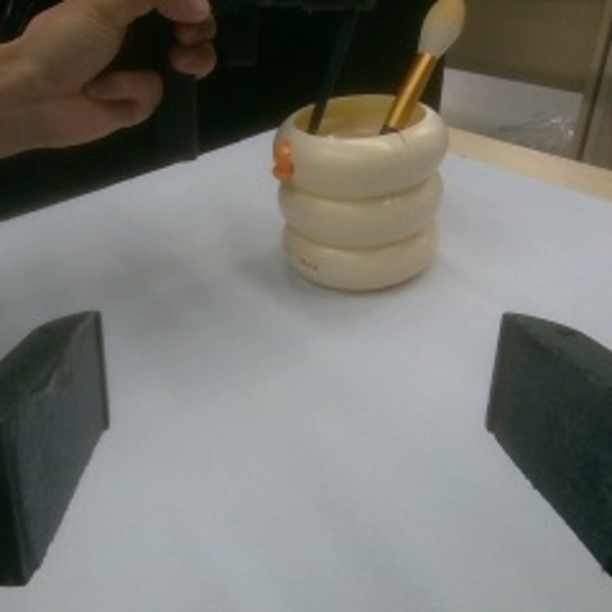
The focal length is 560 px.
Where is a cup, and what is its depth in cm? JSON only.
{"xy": [358, 174], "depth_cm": 30.4}
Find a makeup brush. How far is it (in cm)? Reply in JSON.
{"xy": [432, 44], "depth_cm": 32.5}
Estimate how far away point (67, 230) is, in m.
0.472
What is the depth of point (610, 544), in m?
0.069
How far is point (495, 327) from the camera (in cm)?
31.4
